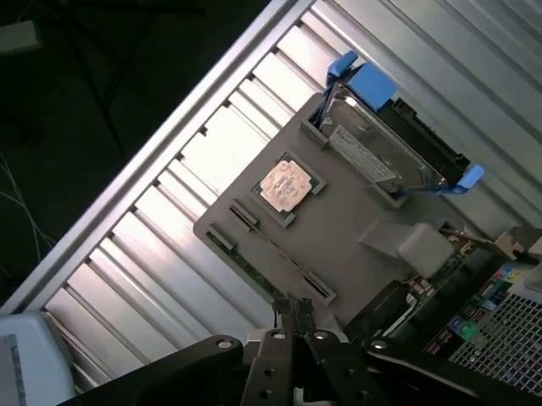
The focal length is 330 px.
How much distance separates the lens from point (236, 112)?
1.231 feet

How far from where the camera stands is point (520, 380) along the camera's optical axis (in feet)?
0.78

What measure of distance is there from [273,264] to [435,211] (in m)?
0.18

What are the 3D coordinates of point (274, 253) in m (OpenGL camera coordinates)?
(0.005, -0.050, -0.361)

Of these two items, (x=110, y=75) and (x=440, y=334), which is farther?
(x=110, y=75)

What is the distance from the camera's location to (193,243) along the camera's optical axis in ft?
1.22

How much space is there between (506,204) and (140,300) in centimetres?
41.7

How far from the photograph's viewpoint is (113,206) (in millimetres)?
377

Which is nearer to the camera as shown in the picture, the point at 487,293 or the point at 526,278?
the point at 526,278

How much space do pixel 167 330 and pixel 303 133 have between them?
265 mm

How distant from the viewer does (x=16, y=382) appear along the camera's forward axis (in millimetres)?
350

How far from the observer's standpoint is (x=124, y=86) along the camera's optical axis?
46.46 inches

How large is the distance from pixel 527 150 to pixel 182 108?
37.9 cm

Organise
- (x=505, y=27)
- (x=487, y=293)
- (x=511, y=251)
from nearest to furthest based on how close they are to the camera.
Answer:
(x=511, y=251)
(x=487, y=293)
(x=505, y=27)

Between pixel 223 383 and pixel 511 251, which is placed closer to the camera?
pixel 223 383

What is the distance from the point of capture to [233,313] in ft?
1.21

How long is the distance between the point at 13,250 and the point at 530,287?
5.035 feet

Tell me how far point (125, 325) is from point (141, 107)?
0.98 meters

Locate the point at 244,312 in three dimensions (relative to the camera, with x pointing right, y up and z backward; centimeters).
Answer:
(-2.8, -11.7, -36.8)

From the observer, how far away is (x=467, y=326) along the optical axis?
319 mm

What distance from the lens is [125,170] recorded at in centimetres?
37.5

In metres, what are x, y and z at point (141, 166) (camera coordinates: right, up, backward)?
(-0.146, 0.046, -0.375)

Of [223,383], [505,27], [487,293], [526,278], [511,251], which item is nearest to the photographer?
[223,383]
